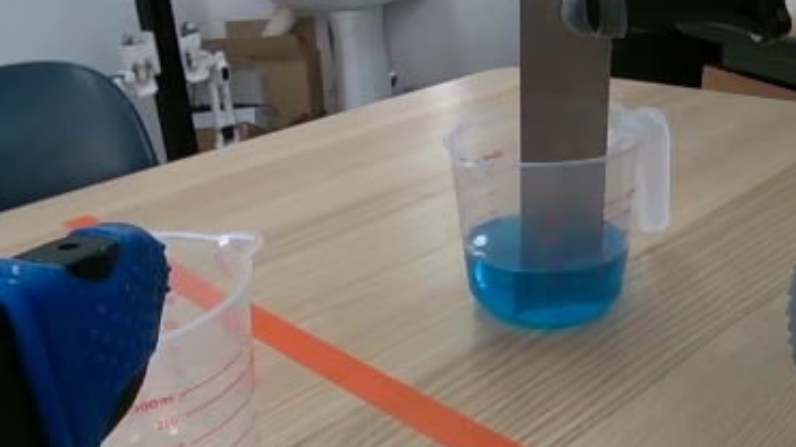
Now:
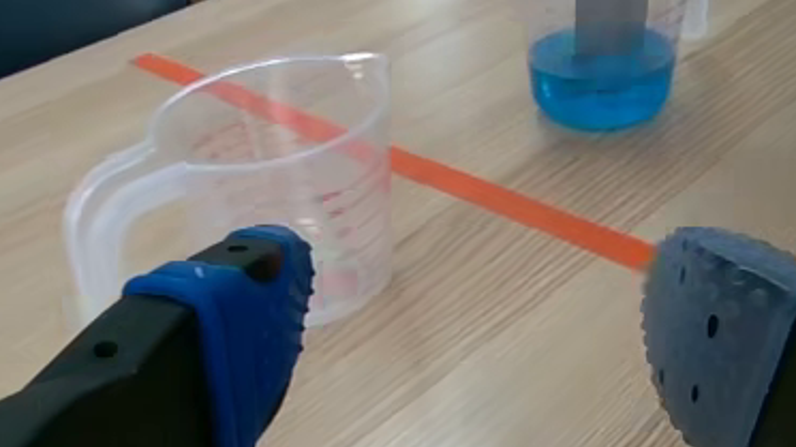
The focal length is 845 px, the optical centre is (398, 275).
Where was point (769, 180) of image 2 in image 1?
[728, 399]
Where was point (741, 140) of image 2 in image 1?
[700, 347]
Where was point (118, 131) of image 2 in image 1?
hidden
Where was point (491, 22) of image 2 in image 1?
[448, 201]
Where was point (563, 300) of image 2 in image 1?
out of view
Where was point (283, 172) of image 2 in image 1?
hidden
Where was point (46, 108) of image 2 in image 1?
out of view
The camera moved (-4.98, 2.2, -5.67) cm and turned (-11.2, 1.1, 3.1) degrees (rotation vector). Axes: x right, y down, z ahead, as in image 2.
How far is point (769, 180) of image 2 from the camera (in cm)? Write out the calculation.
Same point in image 1: (728, 399)
Lens distortion: small
With the camera's turn undone = (728, 399) rotated by (11.2, -1.1, -3.1) degrees = (709, 215)
Shift in x = 709 - 769 = -60 px
Pixels from centre = 709 - 398 = 311 px
Depth = (focal length * move right - pixels from centre * move ahead) / shift = (845 * (-4.98) - 311 * (-5.67)) / (-60) = (-4208.1 - (-1763.37)) / (-60) = -2444.73 / (-60) = 40.7 cm
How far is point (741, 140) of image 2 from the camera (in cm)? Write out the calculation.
Same point in image 1: (700, 347)
Lens distortion: small
With the camera's turn undone = (700, 347) rotated by (11.2, -1.1, -3.1) degrees = (682, 165)
Shift in x = 682 - 741 = -59 px
Pixels from centre = 682 - 398 = 284 px
Depth = (focal length * move right - pixels from centre * move ahead) / shift = (845 * (-4.98) - 284 * (-5.67)) / (-59) = (-4208.1 - (-1610.28)) / (-59) = -2597.82 / (-59) = 44.0 cm
